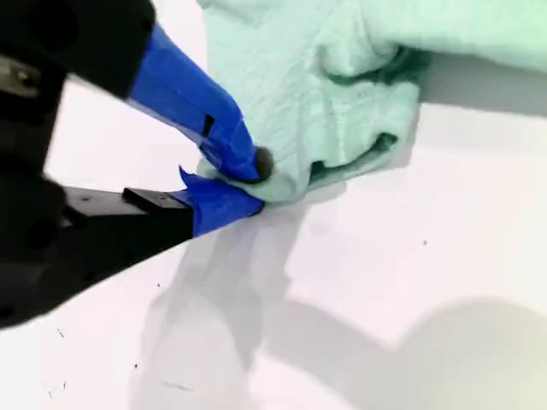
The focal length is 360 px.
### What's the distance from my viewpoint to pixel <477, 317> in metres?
0.091

